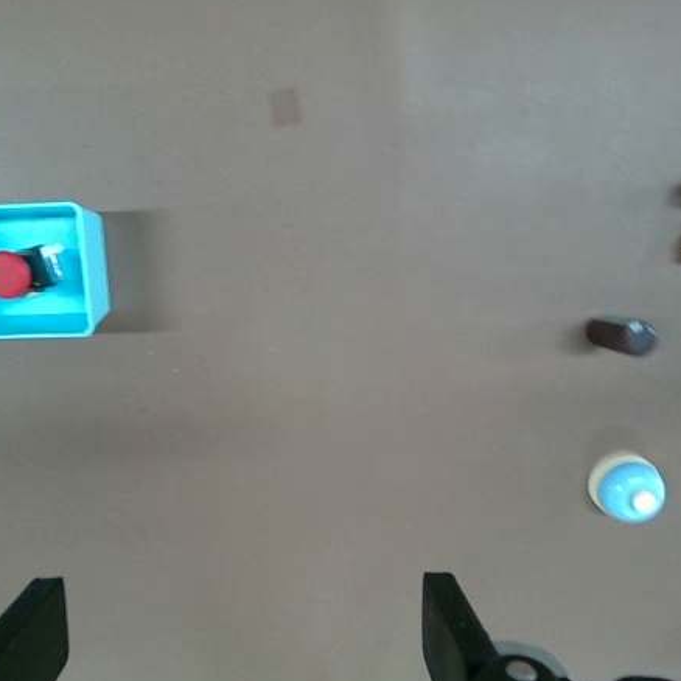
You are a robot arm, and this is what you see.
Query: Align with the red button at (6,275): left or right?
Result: I'd say left.
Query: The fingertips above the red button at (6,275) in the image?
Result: No.
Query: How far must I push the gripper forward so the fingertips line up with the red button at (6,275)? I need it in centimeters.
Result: Around 32.5 cm forward.
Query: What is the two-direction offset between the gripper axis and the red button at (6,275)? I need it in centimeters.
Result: Move 21.3 cm left and 10.2 cm up.
